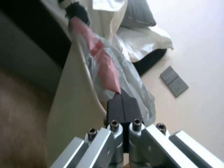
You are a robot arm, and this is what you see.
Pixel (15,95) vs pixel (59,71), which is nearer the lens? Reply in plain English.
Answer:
Measured from the camera, the closer of pixel (15,95) and pixel (59,71) is pixel (15,95).
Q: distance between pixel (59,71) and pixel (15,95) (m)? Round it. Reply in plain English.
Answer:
The actual distance between pixel (59,71) and pixel (15,95) is close to 0.23 meters.
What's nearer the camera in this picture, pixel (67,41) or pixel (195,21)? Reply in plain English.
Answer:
In the depth comparison of pixel (67,41) and pixel (195,21), the closer one is pixel (67,41).
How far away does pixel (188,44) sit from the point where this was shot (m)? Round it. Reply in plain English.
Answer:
The range from the camera to pixel (188,44) is 0.81 meters.
